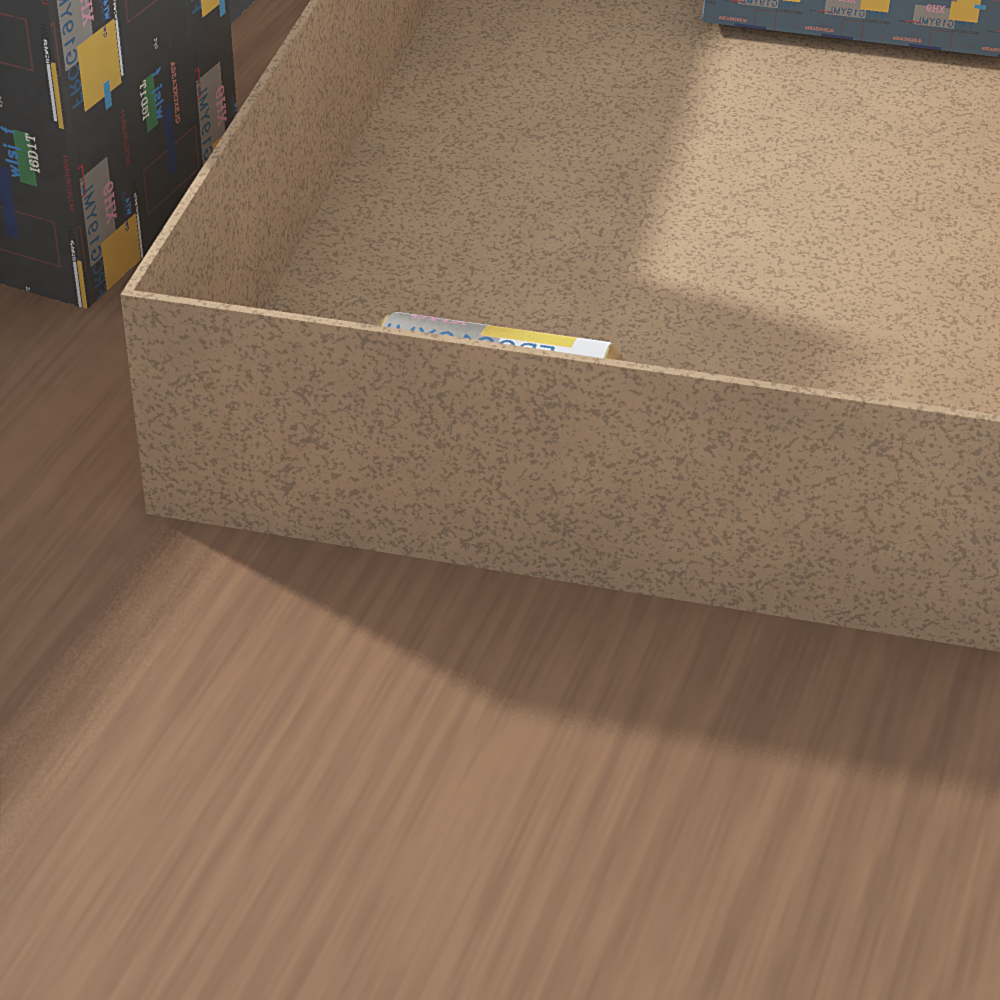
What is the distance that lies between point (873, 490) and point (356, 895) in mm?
265

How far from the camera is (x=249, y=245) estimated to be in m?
1.037

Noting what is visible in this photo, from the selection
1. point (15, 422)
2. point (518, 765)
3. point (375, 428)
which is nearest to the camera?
point (518, 765)

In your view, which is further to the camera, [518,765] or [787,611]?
[787,611]

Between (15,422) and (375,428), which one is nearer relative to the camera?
(375,428)

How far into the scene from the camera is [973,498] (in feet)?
2.792

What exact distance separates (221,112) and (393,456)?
1.089ft

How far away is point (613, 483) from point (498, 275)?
0.251 metres

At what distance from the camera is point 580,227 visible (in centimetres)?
114.5

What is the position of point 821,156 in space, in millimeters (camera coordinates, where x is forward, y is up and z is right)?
(1207, 196, 184)

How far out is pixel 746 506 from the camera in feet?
2.885

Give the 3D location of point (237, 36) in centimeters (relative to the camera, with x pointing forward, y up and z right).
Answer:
(131.3, 28.8, -16.3)

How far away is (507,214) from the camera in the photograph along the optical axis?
1.154m

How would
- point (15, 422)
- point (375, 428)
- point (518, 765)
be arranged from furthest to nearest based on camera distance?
point (15, 422) → point (375, 428) → point (518, 765)

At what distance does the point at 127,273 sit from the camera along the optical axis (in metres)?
1.109

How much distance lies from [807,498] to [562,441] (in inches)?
4.09

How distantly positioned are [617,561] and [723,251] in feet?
0.906

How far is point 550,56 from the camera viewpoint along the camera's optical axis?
1.294 m

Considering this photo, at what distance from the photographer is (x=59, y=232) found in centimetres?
105.7

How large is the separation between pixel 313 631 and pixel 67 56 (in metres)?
0.310

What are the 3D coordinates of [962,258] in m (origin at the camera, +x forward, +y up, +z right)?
(1.128, 0.129, 0.247)

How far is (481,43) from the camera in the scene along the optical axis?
1305 millimetres

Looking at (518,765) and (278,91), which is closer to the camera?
(518,765)
